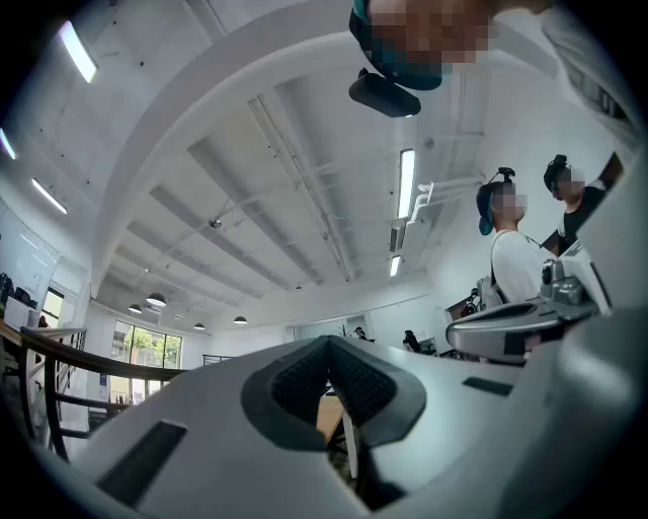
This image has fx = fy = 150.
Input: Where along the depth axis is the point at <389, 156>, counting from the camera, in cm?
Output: 205.9 centimeters
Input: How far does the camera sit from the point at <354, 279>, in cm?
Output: 592.4 centimeters
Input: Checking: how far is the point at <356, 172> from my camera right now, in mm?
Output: 2323 millimeters
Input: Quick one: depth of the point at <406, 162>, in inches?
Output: 63.9 inches
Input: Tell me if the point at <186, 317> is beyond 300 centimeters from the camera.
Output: Yes
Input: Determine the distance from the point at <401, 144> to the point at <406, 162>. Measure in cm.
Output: 29.9 centimeters
